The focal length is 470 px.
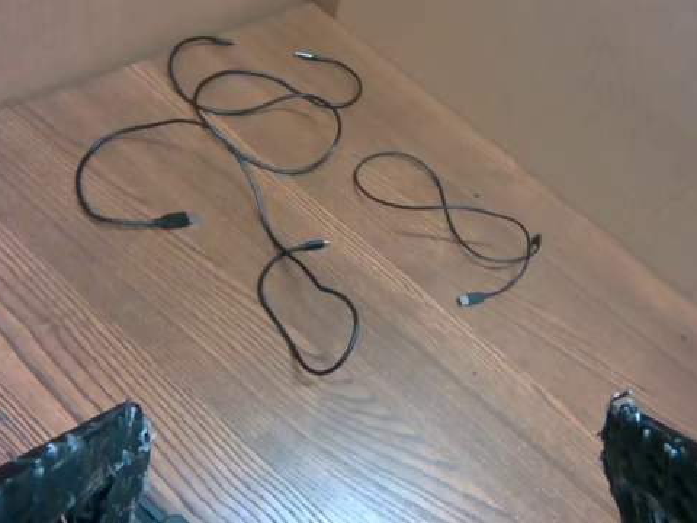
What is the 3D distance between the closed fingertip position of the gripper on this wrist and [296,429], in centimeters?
39.6

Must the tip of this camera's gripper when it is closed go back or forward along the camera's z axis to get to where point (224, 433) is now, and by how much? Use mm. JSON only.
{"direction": "forward", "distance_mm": 349}

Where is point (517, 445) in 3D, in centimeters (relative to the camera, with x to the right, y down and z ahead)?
(19.5, 21.1, 52.8)

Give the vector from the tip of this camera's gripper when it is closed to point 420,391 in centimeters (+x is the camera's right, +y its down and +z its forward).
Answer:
(7.6, 11.2, 43.2)

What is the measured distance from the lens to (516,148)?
2.701 ft

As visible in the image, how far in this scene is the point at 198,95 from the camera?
2.178 feet

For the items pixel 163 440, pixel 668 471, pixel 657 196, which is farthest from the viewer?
pixel 657 196

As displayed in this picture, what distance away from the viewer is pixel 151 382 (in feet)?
1.471

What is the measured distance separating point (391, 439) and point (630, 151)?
58.4 cm

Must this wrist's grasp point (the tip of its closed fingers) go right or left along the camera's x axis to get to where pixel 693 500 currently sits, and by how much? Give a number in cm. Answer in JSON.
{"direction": "right", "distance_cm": 4.6}

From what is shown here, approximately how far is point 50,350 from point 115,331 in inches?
2.10

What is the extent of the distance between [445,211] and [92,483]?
65.4cm

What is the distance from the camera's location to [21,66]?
55.0 cm

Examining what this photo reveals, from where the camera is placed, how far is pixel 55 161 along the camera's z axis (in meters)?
0.541

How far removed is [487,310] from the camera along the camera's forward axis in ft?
2.035

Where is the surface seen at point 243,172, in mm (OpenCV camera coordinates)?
(-134, -115, 617)

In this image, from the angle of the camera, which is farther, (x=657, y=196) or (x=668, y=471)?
(x=657, y=196)

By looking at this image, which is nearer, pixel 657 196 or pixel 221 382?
pixel 221 382

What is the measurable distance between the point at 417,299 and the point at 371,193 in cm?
17.2

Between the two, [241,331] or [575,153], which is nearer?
[241,331]

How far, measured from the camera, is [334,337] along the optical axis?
53.0cm

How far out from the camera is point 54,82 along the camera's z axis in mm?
594

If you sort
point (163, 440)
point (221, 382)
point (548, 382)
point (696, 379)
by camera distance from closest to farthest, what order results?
point (163, 440)
point (221, 382)
point (548, 382)
point (696, 379)

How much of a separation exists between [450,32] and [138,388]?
706 mm

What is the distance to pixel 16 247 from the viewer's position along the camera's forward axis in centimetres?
47.7

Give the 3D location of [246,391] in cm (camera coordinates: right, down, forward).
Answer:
(-9.9, 12.7, 47.0)

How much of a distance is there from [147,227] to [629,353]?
2.194 ft
